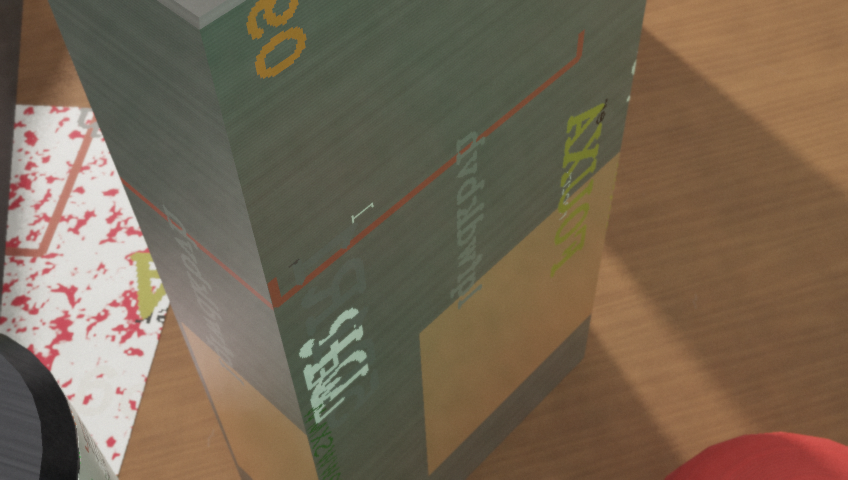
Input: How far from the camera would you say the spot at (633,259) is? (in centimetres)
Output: 32.1 centimeters
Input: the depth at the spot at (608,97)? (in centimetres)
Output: 20.7 centimeters
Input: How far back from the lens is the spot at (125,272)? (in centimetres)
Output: 32.4 centimeters
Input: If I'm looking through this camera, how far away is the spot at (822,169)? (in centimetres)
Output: 34.2 centimeters
